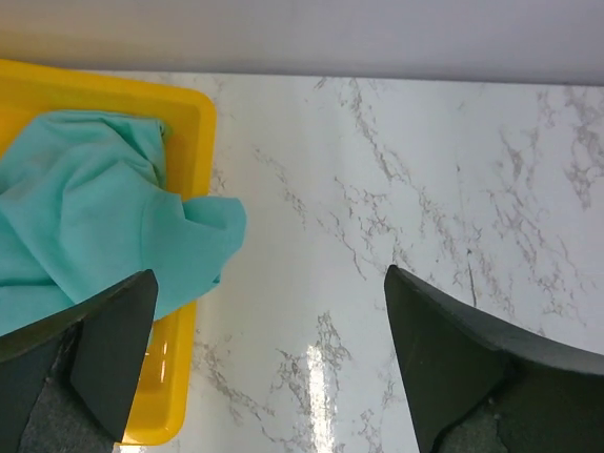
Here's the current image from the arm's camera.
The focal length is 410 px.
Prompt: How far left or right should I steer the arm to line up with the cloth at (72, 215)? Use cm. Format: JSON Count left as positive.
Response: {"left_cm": 13.6}

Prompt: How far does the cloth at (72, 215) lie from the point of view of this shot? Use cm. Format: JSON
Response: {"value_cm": 28.2}

